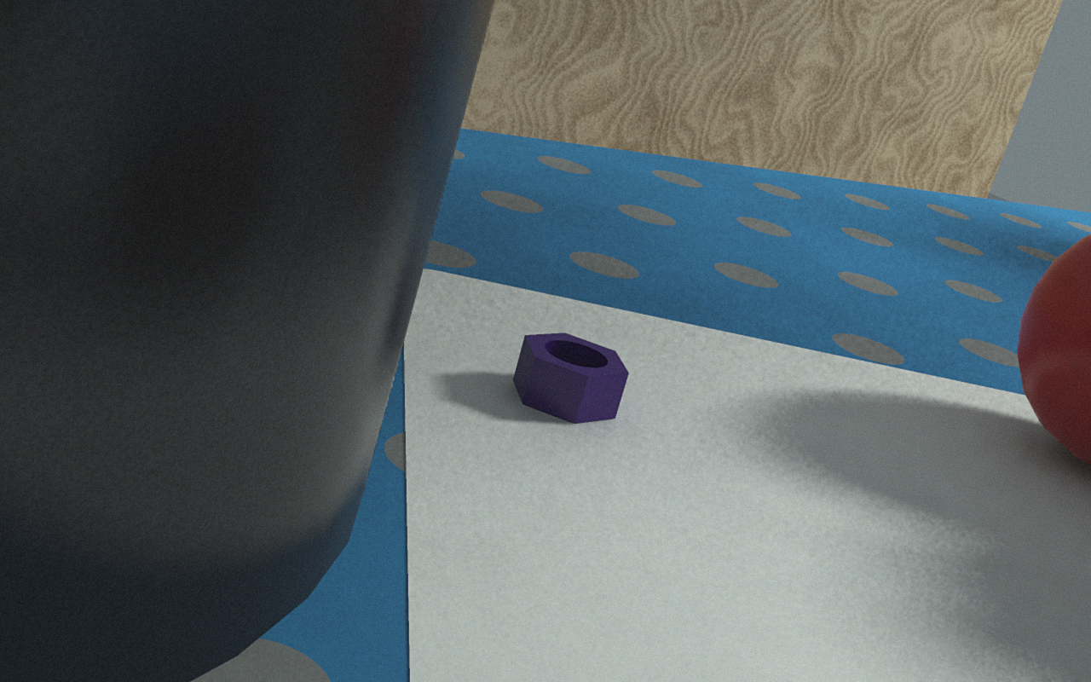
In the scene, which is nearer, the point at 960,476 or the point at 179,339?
the point at 179,339

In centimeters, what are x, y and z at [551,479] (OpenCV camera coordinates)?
(0.1, 2.4, 22.7)

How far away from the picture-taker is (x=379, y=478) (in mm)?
211

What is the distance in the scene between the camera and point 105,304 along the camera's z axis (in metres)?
0.12

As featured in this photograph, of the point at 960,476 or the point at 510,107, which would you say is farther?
the point at 510,107

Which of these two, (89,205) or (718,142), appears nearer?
(89,205)

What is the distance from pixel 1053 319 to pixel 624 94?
0.35m

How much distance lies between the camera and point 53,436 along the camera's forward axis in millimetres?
120

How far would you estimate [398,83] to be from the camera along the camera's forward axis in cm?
14.0

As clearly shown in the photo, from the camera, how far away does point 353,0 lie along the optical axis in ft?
0.41

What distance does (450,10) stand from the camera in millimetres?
146

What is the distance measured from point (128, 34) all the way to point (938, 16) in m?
0.65

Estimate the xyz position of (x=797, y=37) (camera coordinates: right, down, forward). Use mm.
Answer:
(125, -151, 654)

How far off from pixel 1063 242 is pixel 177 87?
0.55m

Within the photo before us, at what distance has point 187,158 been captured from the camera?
0.12 metres

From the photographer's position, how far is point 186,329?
126 mm

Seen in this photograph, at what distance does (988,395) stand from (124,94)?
0.28 m
